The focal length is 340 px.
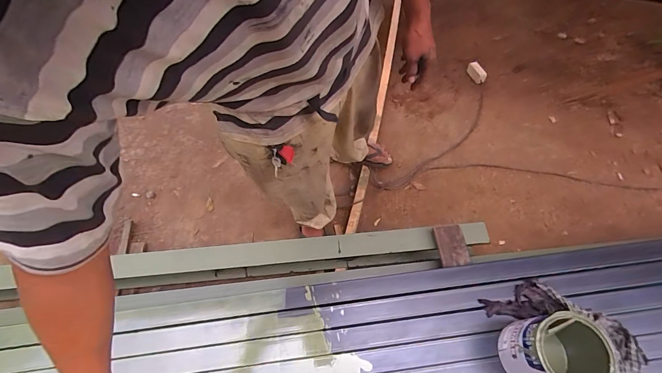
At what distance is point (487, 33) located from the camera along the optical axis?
1.93 m

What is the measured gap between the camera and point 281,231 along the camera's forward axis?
1400 millimetres

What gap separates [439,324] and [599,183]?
3.421 ft

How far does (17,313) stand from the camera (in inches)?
50.61

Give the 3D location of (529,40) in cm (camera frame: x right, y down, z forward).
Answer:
(112.1, -82.6, 192.1)

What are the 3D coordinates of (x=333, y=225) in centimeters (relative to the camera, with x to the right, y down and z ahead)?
(1.0, 15.9, 138.0)

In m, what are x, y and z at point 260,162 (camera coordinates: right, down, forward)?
(-0.140, -0.047, 0.674)

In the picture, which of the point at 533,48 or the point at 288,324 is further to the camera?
the point at 533,48

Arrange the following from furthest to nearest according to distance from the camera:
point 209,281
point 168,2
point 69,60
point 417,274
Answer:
point 209,281 > point 417,274 > point 168,2 > point 69,60

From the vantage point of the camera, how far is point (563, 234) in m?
1.37

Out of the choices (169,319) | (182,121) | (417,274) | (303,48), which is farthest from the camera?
(182,121)

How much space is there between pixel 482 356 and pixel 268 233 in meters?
0.85

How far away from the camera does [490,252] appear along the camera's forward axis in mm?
1300

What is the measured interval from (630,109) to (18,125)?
88.12 inches

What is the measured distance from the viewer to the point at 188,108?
164.1 cm

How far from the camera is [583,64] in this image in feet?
5.93

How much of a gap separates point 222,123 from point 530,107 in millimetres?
1616

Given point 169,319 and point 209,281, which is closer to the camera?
point 169,319

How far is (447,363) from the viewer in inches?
35.28

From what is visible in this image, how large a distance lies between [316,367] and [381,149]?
86.7 cm

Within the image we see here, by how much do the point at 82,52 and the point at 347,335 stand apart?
2.941ft

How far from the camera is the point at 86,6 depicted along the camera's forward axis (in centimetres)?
19.1

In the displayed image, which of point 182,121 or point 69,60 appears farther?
point 182,121
